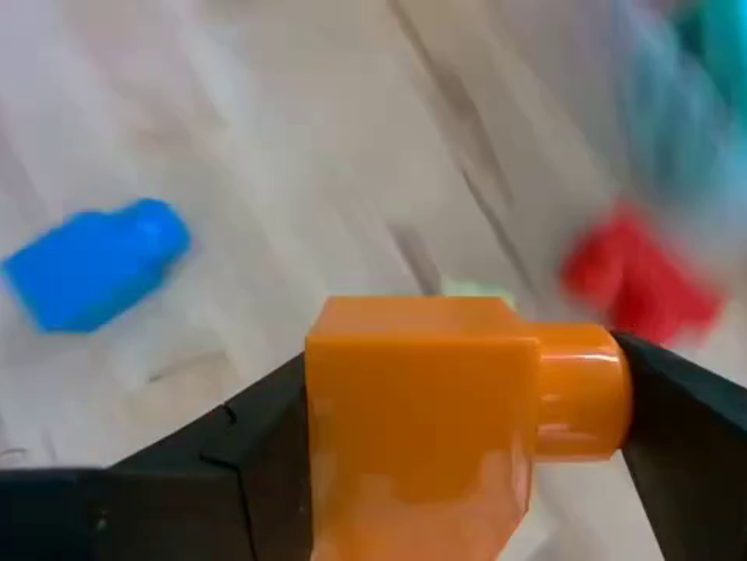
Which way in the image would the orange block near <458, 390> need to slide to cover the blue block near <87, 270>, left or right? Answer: left
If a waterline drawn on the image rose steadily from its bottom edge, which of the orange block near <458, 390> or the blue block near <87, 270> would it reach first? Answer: the orange block
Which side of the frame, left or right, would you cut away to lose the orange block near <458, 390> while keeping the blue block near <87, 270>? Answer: right
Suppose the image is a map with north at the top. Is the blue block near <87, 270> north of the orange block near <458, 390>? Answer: yes
